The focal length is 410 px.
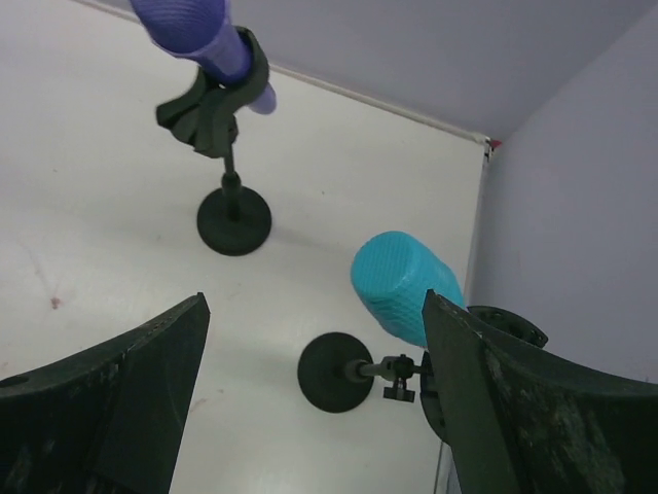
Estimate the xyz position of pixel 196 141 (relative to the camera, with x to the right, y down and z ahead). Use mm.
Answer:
(-102, -82, 305)

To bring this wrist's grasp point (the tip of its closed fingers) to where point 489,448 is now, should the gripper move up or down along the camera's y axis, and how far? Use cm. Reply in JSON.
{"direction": "down", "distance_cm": 2.3}

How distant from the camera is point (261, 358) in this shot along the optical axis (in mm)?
564

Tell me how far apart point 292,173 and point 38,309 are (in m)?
0.40

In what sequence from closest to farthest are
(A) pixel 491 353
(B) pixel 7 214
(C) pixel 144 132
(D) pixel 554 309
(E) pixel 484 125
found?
1. (A) pixel 491 353
2. (D) pixel 554 309
3. (B) pixel 7 214
4. (C) pixel 144 132
5. (E) pixel 484 125

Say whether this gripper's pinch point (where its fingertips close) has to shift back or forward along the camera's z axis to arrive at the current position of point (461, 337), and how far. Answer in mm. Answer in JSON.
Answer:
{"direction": "back", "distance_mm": 45}

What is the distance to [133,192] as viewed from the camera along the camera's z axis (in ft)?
1.95

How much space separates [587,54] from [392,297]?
594 millimetres

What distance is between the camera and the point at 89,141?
1.977ft

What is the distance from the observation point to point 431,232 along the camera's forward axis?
674 mm

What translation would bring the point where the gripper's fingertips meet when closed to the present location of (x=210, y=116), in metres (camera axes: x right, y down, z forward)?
(-0.086, -0.120, 0.156)

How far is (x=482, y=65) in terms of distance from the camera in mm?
624

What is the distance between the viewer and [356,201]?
2.173ft

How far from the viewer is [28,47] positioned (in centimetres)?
62.5

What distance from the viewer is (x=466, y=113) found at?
2.386 feet

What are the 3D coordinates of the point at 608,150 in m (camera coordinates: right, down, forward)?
(0.344, -0.122, 0.496)

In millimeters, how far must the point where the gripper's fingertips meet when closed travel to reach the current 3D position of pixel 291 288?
456

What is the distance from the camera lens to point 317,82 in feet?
2.34

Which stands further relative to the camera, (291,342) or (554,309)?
(291,342)

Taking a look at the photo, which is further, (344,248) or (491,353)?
(344,248)

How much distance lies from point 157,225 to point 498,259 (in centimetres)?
53.5

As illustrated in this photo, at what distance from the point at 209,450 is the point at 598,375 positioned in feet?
1.79

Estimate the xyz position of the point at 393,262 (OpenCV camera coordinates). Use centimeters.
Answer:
(2.7, 0.6, 18.0)

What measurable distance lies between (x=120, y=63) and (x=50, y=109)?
0.428 feet

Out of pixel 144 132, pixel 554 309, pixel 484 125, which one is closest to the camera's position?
pixel 554 309

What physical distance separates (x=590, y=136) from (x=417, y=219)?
10.52 inches
